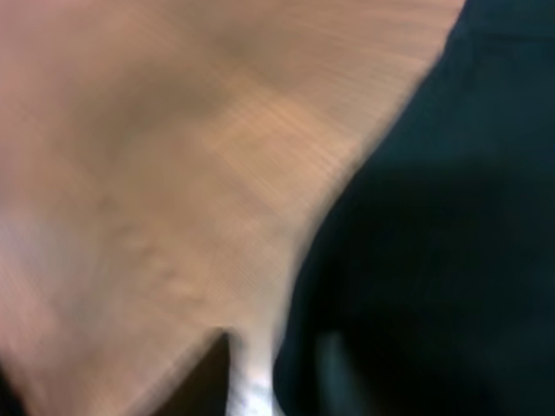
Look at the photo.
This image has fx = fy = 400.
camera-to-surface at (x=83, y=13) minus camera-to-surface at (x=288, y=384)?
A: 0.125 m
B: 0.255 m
A
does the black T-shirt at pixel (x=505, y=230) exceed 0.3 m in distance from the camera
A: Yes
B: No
B
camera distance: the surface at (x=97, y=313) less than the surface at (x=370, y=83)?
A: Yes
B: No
B
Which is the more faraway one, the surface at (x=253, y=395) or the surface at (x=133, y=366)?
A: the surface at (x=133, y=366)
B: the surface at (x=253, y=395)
A
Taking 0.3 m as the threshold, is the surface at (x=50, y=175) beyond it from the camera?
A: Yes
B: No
A
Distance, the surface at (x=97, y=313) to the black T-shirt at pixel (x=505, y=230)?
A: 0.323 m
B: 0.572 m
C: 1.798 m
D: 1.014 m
A
